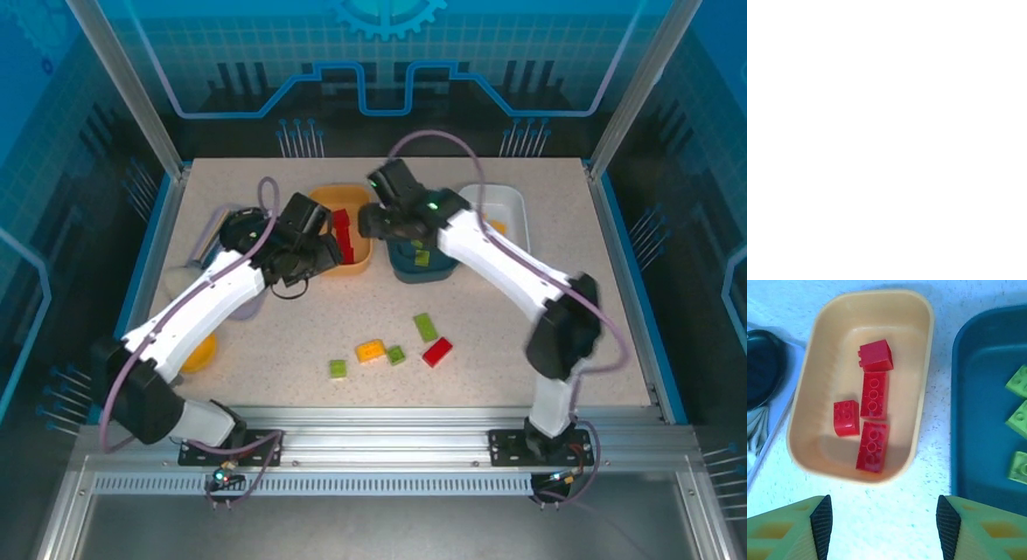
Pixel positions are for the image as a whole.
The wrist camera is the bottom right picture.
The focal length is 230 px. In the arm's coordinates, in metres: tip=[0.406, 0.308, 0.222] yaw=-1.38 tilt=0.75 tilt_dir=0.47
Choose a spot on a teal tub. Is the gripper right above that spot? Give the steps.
Teal tub: at (973, 385)
Where the gripper would land: (925, 489)
Gap right in the image ≈ 0.070 m
Gap up in the image ≈ 0.130 m
Image right, in the arm's axes = (cos(yaw), sin(yaw)) = (cos(-1.38), sin(-1.38)) = (0.190, -0.982)
Image up, in the arm's axes = (-sin(yaw), cos(yaw)) = (0.982, 0.190)
Move = gap right × image right + gap up × image up = 0.070 × (0.190, -0.982) + 0.130 × (0.982, 0.190) = (0.141, -0.044) m
Goal = tip + move = (0.406, 0.308) + (0.141, -0.044) = (0.547, 0.264) m
Length of the move = √(0.141² + (-0.044)²) = 0.148 m
Lined up (within 0.02 m)? 0.148 ≥ 0.02, so no
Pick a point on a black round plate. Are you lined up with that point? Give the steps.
Black round plate: at (749, 367)
Where the gripper would land: (925, 489)
Gap right in the image ≈ -0.288 m
Gap up in the image ≈ 0.202 m
Image right, in the arm's axes = (cos(yaw), sin(yaw)) = (cos(-1.38), sin(-1.38)) = (0.190, -0.982)
Image up, in the arm's axes = (-sin(yaw), cos(yaw)) = (0.982, 0.190)
Move = gap right × image right + gap up × image up = -0.288 × (0.190, -0.982) + 0.202 × (0.982, 0.190) = (0.144, 0.321) m
Goal = tip + move = (0.406, 0.308) + (0.144, 0.321) = (0.550, 0.629) m
Length of the move = √(0.144² + 0.321²) = 0.352 m
Lined up (within 0.02 m)? 0.352 ≥ 0.02, so no
